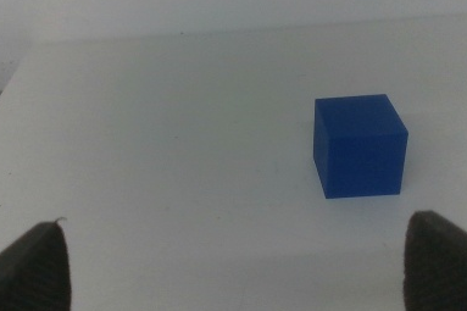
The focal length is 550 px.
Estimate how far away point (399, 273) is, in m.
0.314
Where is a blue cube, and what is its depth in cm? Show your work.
Pixel: (360, 133)
Endpoints: (357, 97), (364, 196)
Size in pixels = sqrt((364 - 357)**2 + (196 - 97)**2) = 99 px
Actual size ~ 6.8 cm
Distance from the camera = focal length * actual size / size in pixels = 550 * 6.8 / 99 = 37.8 cm
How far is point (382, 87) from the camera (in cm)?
49.3
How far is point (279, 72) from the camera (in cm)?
52.9
